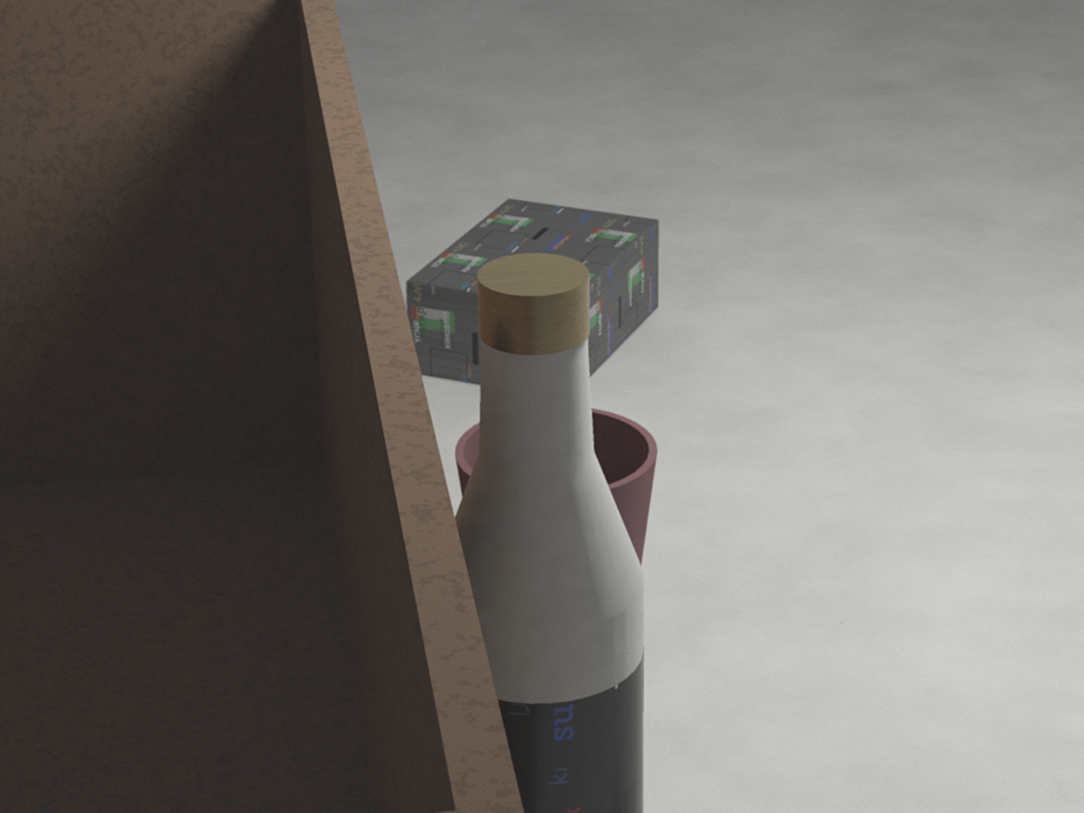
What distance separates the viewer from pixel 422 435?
22.87 inches

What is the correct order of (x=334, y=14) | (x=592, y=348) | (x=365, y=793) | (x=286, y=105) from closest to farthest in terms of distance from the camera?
1. (x=365, y=793)
2. (x=334, y=14)
3. (x=286, y=105)
4. (x=592, y=348)

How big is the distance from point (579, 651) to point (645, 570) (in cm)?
30.6

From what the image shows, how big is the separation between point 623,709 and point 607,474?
0.220 metres

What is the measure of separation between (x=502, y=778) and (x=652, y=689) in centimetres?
43.9

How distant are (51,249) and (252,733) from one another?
0.803 feet

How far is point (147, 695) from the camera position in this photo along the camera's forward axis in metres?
0.882

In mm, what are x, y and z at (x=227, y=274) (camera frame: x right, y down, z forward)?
(-131, -55, 1005)

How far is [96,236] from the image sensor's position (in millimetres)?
990

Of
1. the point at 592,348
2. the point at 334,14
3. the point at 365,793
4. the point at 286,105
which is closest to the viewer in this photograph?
the point at 365,793

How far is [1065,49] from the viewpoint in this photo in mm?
1583

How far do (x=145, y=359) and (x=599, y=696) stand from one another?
15.88 inches

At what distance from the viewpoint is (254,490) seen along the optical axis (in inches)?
40.40

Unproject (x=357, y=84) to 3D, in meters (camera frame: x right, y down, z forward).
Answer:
(-0.118, -0.206, 1.538)

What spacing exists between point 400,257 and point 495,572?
2.062ft

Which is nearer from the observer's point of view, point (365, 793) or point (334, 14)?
point (365, 793)

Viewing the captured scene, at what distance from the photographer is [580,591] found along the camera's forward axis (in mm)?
658

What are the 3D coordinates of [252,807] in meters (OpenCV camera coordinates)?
(-0.098, 0.136, 0.817)

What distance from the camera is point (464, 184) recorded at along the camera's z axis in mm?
1369

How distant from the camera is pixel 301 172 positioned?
0.991 metres

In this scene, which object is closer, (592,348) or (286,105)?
(286,105)

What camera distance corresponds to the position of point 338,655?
90.5 cm

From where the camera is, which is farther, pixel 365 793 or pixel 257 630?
pixel 257 630
